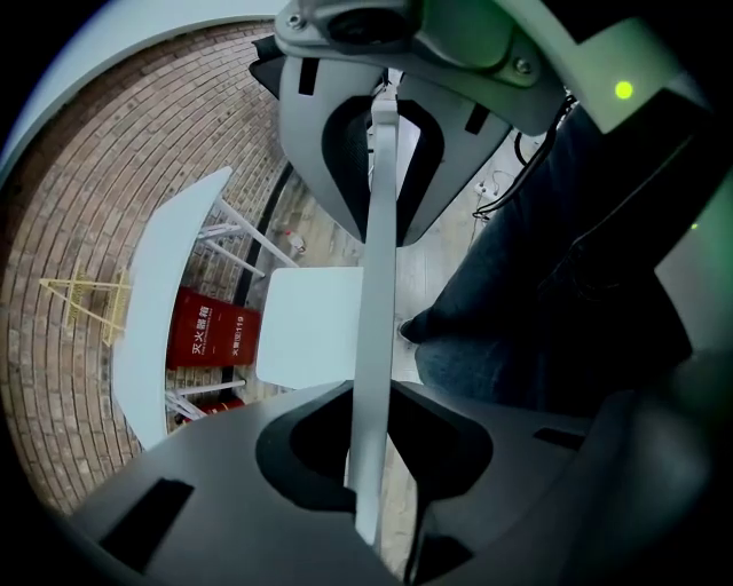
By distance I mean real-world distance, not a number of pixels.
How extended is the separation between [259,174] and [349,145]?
1.504m

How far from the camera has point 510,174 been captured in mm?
1056

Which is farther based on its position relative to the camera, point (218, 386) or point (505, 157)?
point (505, 157)

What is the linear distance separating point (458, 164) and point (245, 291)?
1.311 meters

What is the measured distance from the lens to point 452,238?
972mm

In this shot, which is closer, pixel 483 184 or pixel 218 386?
pixel 218 386

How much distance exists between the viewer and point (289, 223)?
3.883ft

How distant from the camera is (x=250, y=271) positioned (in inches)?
41.84

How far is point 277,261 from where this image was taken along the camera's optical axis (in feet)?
3.606

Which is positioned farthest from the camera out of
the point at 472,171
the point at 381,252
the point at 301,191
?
the point at 301,191

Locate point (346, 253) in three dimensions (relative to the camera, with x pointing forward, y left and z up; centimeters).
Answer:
(104.3, 13.9, 26.6)

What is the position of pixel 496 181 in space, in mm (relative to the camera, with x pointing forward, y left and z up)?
(1051, -1018, 926)

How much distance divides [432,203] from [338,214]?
0.184 ft

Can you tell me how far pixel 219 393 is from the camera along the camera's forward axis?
0.809m

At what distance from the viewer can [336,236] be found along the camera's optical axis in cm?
108.9

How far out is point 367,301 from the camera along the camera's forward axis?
0.093 metres

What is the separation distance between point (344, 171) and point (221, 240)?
46.88 inches

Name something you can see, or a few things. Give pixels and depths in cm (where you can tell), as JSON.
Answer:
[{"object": "backrest", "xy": [373, 263], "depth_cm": 9.8}, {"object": "red box", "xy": [206, 332]}, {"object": "seat", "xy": [302, 327]}]
